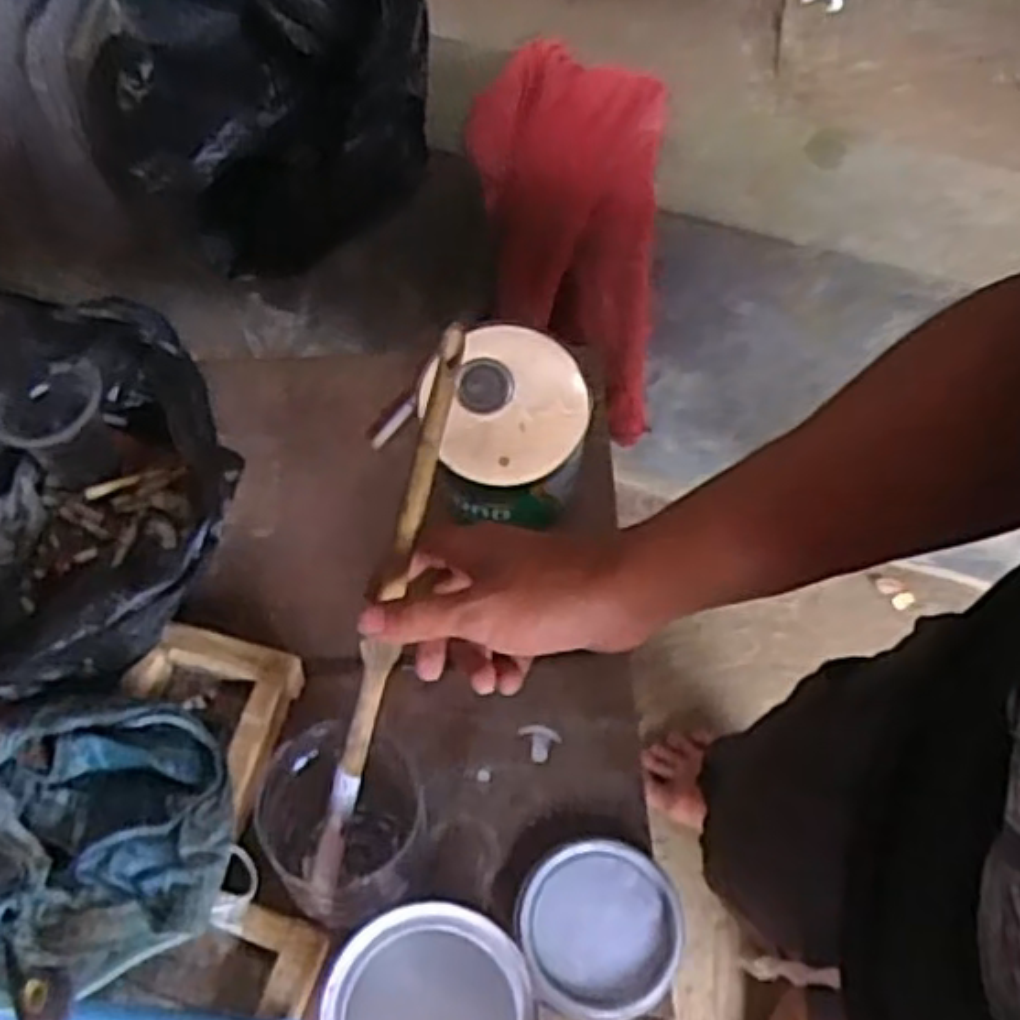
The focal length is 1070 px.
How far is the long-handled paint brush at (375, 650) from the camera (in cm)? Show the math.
Edge pixels: (452, 326), (316, 915)
Actual size across the line of sight ≈ 30.8 cm
Size in pixels = √((452 − 316)² + (915 − 326)²) = 604 px
Depth = focal length × actual size ÷ size in pixels = 1070 × 30.8 ÷ 604 = 54.6 cm
